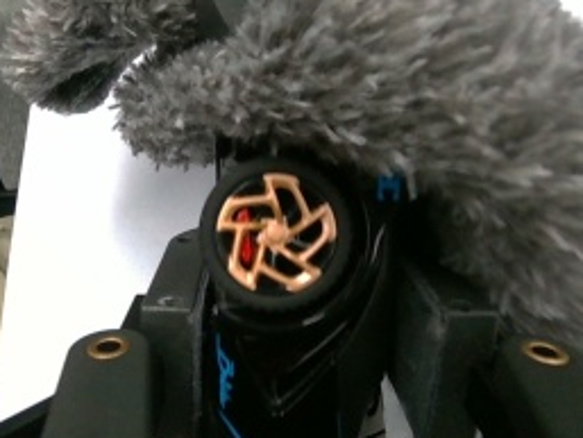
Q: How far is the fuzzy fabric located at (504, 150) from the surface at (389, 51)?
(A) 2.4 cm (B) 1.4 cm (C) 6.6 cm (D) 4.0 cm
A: (A)
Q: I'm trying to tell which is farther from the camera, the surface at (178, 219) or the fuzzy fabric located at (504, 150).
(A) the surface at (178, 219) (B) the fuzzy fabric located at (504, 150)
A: (A)
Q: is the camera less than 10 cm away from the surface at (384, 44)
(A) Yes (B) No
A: (A)
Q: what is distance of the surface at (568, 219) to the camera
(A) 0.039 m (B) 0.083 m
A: (B)
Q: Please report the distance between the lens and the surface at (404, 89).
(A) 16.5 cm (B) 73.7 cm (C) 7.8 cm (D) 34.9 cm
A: (C)
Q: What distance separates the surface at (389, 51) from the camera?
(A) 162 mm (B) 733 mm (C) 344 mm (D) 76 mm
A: (D)
